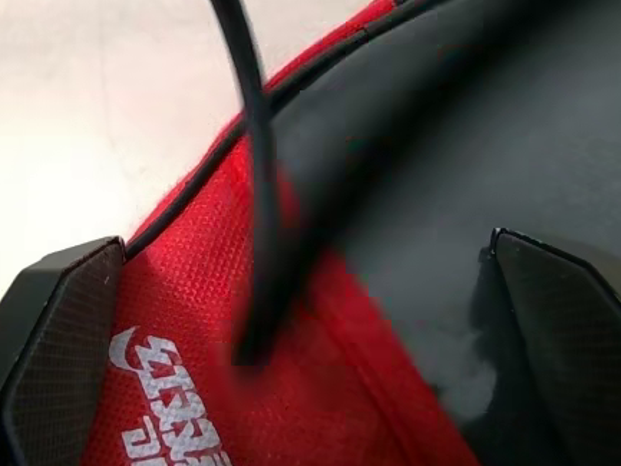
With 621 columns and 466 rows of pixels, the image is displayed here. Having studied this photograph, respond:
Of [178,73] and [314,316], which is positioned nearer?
[314,316]

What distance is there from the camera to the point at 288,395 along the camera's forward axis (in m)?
0.091

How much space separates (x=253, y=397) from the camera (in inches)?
3.55

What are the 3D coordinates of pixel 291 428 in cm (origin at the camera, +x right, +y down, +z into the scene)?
(-0.3, 3.0, 8.8)

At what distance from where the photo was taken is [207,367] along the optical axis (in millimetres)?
92

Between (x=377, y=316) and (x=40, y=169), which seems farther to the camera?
(x=40, y=169)

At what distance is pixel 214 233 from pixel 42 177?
4.8 cm

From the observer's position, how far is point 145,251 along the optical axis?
10.3 cm

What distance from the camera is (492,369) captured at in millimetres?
102

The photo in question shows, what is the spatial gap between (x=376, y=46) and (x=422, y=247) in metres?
0.050

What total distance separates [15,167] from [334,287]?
0.080 meters

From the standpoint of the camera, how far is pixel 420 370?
10.3cm

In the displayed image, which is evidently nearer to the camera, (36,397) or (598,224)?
(36,397)

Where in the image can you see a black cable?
(247, 76)

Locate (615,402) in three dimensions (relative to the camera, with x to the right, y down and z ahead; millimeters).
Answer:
(37, 21, 74)

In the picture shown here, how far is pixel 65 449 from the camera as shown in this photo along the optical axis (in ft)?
0.227

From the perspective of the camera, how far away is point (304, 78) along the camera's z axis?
12.8 cm

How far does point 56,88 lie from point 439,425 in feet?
0.384
